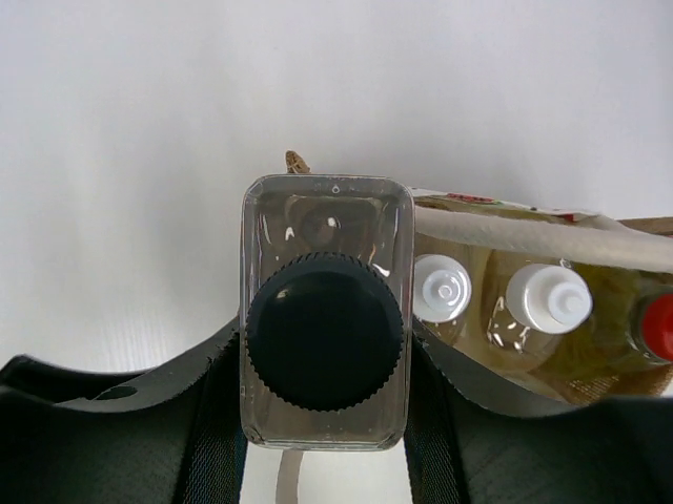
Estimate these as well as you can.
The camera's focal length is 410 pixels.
point [344, 392] observed depth = 0.094 meters.
which nearer point [430, 379] vs point [186, 221] = Point [430, 379].
camera-nearest of point [388, 299] and point [634, 68] = Point [388, 299].
point [412, 380] depth from viewpoint = 0.107 meters.
point [554, 177] camera distance = 0.356 meters.
